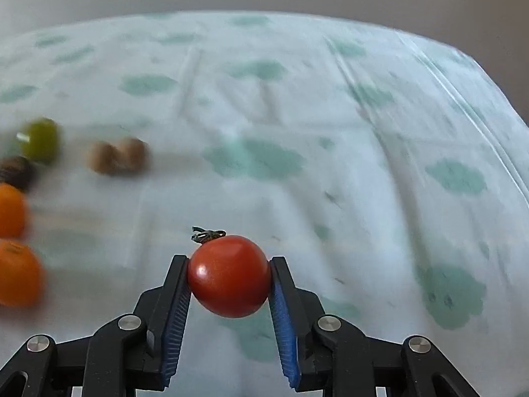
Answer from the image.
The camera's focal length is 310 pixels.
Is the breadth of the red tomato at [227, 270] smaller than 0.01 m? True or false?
False

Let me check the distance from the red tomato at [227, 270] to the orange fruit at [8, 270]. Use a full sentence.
As the crow flies, the red tomato at [227, 270] to the orange fruit at [8, 270] is 0.116 m.

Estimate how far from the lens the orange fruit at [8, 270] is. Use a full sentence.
From where the picture was taken, the orange fruit at [8, 270] is about 0.124 m away.

